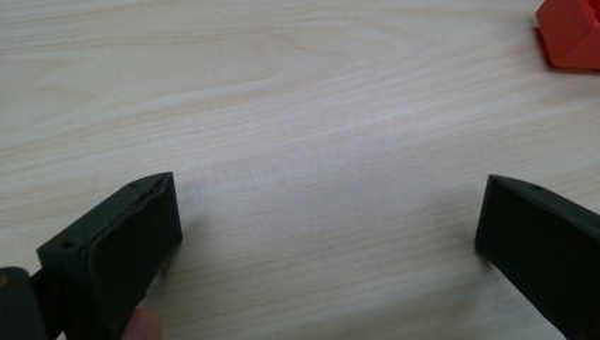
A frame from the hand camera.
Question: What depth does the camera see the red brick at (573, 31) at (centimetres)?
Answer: 11.6

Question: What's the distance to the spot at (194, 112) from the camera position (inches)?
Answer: 4.7

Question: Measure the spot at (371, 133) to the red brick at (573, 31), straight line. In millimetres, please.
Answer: 87

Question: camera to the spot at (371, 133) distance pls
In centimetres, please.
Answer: 11.5

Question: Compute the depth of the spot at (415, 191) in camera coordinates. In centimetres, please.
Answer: 10.4

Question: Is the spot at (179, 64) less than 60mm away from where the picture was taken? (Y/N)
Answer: N

